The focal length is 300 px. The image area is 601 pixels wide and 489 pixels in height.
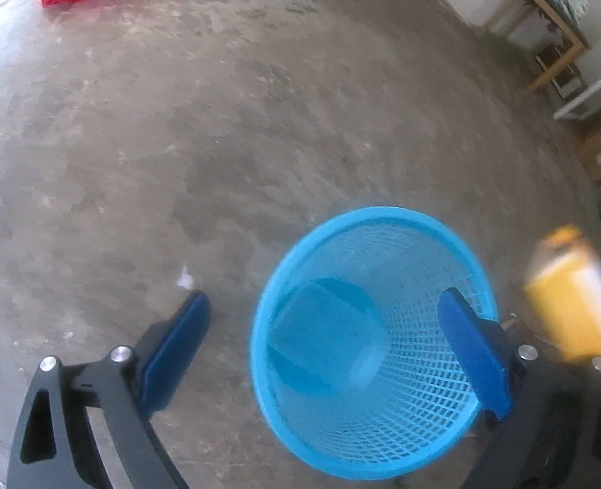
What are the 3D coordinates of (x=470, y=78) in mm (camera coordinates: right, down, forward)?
(548, -532, 724)

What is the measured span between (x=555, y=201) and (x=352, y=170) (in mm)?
788

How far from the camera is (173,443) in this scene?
34.6cm

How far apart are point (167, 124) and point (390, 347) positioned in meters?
0.516

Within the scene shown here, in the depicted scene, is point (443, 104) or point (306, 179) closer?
point (306, 179)

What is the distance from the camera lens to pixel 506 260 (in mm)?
573

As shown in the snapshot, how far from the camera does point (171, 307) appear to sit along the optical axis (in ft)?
1.289

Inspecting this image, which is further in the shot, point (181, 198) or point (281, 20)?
point (281, 20)

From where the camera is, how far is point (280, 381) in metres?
0.381

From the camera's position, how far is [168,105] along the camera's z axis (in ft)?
1.477

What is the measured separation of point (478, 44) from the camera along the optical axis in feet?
2.748

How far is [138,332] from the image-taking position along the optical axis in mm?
373

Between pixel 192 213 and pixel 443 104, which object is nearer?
pixel 192 213

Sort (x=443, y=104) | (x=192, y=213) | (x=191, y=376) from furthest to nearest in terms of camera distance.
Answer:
(x=443, y=104) → (x=192, y=213) → (x=191, y=376)

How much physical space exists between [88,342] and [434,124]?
821 mm

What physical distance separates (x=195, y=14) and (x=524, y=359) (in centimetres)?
79.3

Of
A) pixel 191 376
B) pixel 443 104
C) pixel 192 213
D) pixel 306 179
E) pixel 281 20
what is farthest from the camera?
pixel 443 104

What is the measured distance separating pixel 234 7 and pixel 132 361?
78.0cm

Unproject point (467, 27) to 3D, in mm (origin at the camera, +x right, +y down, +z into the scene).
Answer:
(718, -935, 862)

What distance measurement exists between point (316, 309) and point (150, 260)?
255 mm

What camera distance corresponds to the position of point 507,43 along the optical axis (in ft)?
3.243

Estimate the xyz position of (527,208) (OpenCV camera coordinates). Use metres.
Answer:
(0.640, -0.085, 0.644)

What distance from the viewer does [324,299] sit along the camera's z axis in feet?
1.385
